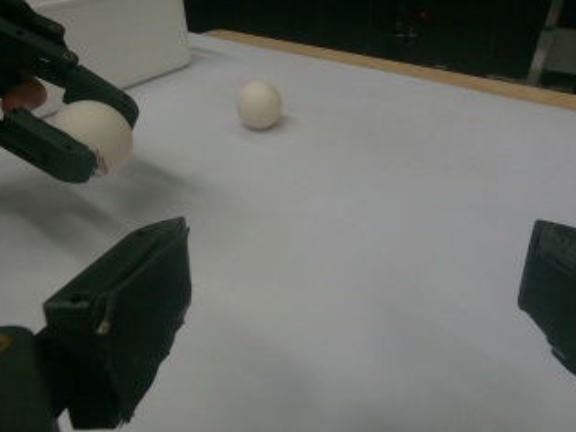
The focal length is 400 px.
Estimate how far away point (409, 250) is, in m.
0.230
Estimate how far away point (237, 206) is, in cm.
26.8
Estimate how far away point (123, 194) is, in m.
0.285
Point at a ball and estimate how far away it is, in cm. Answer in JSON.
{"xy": [88, 119], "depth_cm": 19.9}
